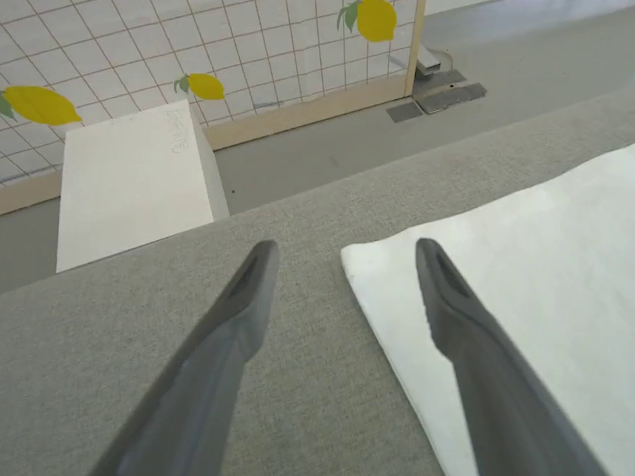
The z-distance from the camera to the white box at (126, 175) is 58 centimeters.
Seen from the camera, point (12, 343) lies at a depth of 22 centimeters.
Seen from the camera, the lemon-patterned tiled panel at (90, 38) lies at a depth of 52 centimeters.
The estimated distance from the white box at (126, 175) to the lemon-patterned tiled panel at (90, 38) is 21 centimeters.
